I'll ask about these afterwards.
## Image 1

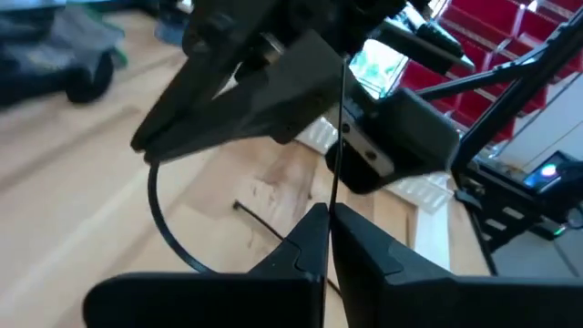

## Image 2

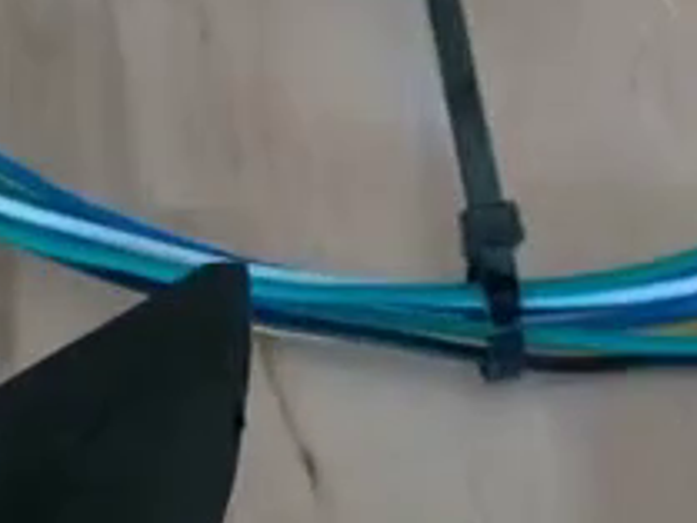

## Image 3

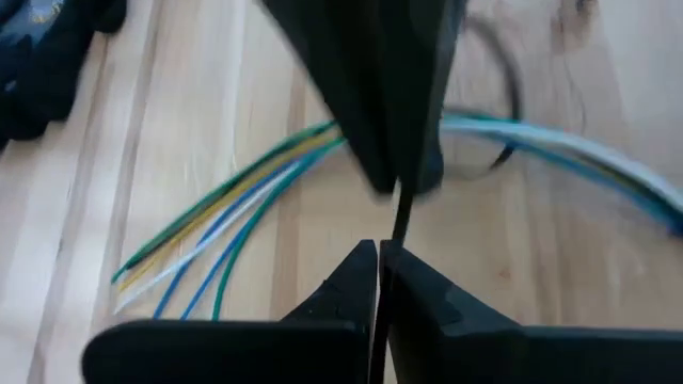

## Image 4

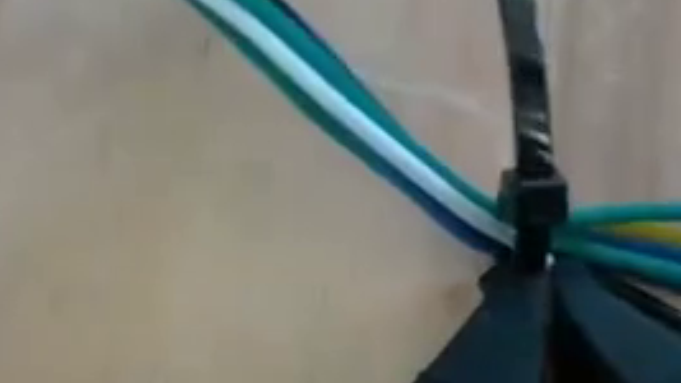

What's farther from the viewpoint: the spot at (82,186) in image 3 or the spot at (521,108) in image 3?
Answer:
the spot at (82,186) in image 3
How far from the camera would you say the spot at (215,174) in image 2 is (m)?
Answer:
0.161 m
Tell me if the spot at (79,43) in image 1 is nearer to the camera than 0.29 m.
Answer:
no
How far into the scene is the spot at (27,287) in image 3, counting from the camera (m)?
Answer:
0.220 m
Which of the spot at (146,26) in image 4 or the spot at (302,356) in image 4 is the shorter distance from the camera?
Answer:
the spot at (302,356) in image 4
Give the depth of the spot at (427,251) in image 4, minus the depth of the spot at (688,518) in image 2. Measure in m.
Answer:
-0.038 m
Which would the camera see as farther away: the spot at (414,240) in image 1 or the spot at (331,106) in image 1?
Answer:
the spot at (414,240) in image 1
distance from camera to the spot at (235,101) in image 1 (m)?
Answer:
0.108 m
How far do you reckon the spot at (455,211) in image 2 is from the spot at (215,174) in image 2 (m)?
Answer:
0.036 m
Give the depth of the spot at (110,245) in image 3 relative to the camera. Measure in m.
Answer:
0.203 m
